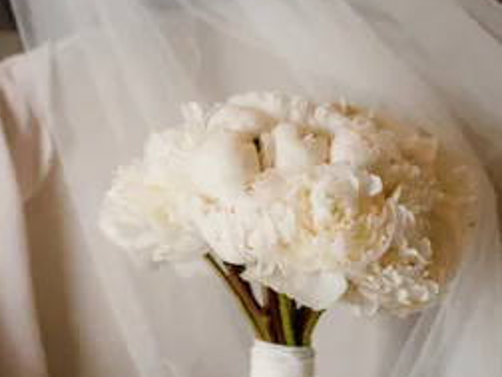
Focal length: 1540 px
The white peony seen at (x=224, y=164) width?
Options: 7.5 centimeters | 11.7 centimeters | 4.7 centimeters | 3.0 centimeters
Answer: 4.7 centimeters
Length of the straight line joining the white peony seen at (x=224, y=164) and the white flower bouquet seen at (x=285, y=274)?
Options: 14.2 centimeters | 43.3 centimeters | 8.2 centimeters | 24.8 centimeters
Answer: 8.2 centimeters
